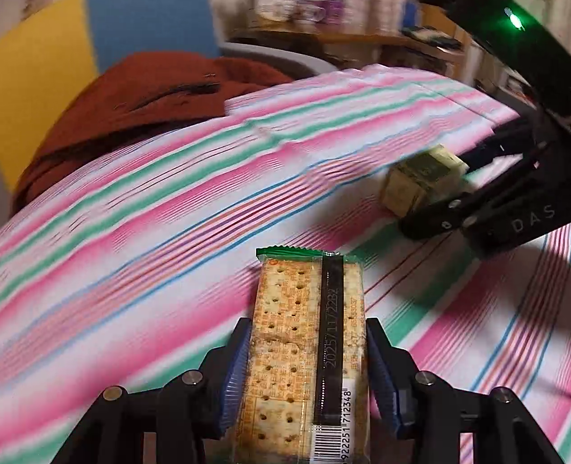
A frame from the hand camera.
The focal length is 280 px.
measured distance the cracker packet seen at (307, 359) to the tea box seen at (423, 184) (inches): 4.5
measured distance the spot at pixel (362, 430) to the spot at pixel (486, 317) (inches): 3.8
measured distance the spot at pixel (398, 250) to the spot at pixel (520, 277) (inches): 3.6
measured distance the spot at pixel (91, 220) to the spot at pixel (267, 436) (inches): 7.9
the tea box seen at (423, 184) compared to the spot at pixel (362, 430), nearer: spot at pixel (362, 430)
